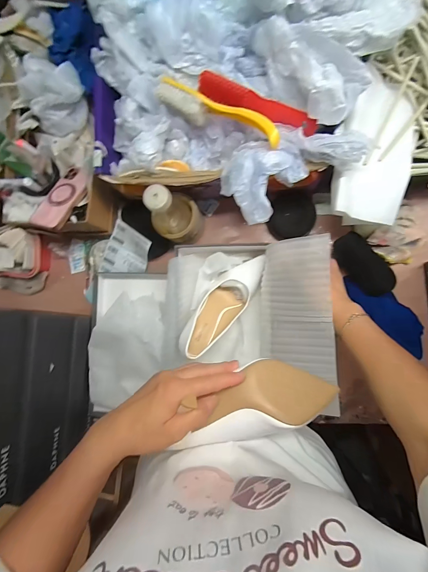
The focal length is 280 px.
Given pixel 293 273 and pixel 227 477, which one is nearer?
pixel 227 477

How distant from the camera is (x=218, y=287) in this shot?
54.6 cm

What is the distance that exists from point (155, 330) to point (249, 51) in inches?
18.83

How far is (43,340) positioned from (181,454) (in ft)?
1.00

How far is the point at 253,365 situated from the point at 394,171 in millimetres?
388

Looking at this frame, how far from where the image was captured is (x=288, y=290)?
46.0 centimetres

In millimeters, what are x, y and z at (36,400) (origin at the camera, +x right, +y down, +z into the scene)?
(-297, 191, 460)

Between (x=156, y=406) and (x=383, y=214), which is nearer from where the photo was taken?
(x=156, y=406)

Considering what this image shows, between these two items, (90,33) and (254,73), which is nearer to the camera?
(254,73)

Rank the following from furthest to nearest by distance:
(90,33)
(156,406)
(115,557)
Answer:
(90,33), (156,406), (115,557)

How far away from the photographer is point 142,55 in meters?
0.46

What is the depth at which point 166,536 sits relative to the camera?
0.21m

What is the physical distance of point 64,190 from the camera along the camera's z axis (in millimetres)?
528

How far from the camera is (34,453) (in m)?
0.46

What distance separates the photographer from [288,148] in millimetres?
403

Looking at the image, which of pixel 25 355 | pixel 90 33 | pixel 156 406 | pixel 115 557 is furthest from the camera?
pixel 90 33

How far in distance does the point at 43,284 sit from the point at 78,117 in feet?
1.20

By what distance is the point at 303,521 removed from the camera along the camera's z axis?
210 mm

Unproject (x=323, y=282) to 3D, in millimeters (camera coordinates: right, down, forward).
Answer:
(162, -6, 408)

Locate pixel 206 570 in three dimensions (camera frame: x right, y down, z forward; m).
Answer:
(-0.005, 0.198, 0.193)

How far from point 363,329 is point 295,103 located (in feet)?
1.18

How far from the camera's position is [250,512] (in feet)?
0.75

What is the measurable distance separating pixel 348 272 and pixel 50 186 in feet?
1.97
